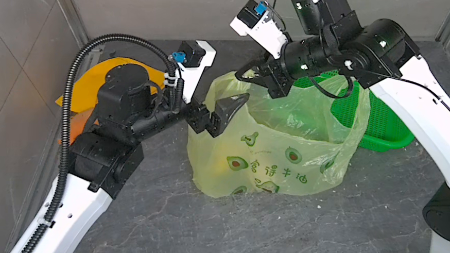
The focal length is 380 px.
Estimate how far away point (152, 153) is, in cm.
98.0
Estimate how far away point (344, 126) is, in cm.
79.2
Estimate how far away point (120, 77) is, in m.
0.498
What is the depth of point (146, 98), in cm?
51.2
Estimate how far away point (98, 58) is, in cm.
121.3
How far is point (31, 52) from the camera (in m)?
0.978
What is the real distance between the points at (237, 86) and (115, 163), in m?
0.255
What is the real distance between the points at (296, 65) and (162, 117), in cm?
21.4
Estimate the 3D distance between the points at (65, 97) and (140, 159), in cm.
13.3
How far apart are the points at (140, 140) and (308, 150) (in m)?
0.343
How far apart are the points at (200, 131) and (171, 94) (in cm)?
7.7
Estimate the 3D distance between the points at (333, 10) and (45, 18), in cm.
87.8
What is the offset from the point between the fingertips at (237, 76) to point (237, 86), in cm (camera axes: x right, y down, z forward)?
0.0, 1.8, 0.7
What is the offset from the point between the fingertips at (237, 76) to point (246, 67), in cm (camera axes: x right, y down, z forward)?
1.7, -1.6, -3.4
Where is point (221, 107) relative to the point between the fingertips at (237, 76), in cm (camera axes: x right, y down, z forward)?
-2.1, 4.6, -9.0
